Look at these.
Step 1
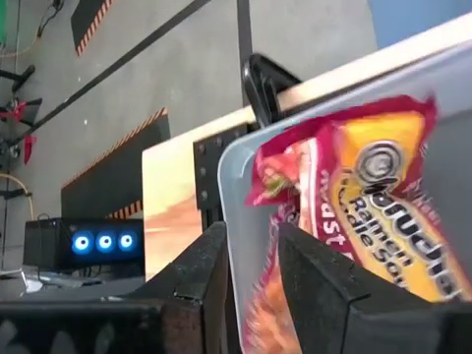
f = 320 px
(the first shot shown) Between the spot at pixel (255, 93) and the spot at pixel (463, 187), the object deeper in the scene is the spot at pixel (255, 93).
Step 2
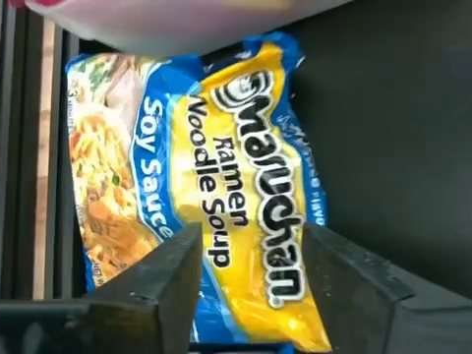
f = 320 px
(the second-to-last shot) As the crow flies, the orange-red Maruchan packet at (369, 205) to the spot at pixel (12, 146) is 4.08 m.
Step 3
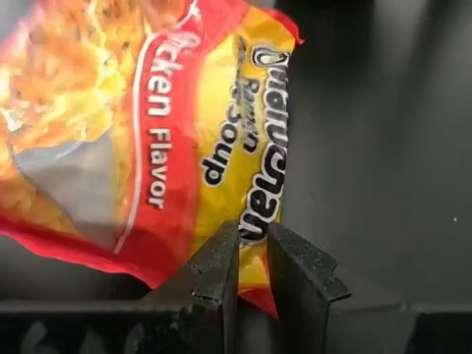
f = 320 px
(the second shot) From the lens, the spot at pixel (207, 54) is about 0.16 m away.
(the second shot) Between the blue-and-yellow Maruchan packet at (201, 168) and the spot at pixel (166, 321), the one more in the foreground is the spot at pixel (166, 321).
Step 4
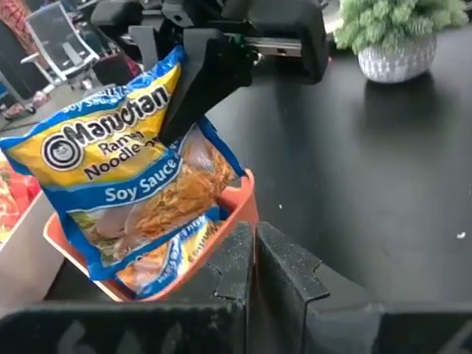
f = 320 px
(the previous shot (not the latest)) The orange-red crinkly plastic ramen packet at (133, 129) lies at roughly 0.11 m from the camera.
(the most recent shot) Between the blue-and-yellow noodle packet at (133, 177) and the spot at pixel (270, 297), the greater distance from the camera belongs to the blue-and-yellow noodle packet at (133, 177).
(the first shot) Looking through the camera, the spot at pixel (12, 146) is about 3.35 m away.
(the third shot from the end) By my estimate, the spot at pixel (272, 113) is 0.12 m from the camera.
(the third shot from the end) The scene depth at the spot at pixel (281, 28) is 0.15 m.
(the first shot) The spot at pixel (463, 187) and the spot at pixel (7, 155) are 4.18 m apart.
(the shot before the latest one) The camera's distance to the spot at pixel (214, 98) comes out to 0.12 m.
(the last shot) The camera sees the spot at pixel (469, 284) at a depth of 0.22 m.
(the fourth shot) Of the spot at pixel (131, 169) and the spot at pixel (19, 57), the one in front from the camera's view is the spot at pixel (131, 169).
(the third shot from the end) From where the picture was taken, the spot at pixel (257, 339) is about 0.12 m away.
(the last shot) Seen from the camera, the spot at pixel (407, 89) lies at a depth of 0.43 m.
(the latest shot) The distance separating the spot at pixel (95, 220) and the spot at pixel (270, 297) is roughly 0.16 m.
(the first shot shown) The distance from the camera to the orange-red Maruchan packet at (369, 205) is 0.15 m.
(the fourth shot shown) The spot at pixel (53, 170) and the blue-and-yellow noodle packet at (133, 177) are 0.05 m apart.
